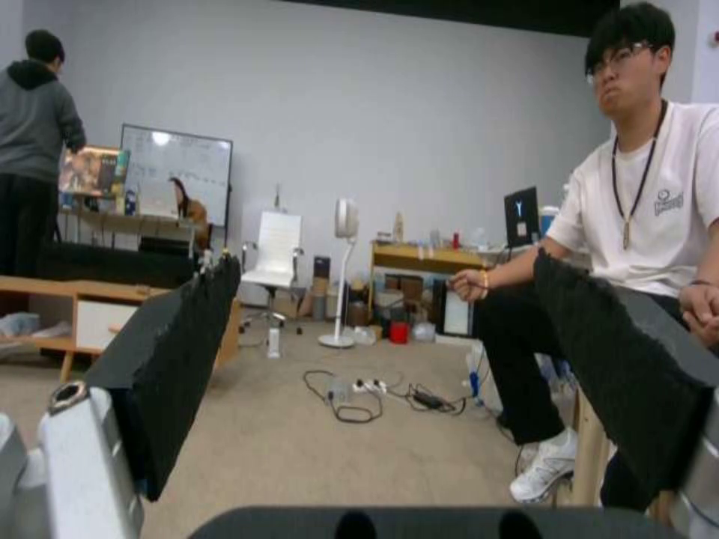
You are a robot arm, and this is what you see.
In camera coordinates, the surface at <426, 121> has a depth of 508.1 cm.
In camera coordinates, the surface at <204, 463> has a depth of 139.5 cm.
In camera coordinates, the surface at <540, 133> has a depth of 508.9 cm.
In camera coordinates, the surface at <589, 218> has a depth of 121.9 cm.
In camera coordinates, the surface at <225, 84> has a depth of 504.2 cm.
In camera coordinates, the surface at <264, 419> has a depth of 182.4 cm.
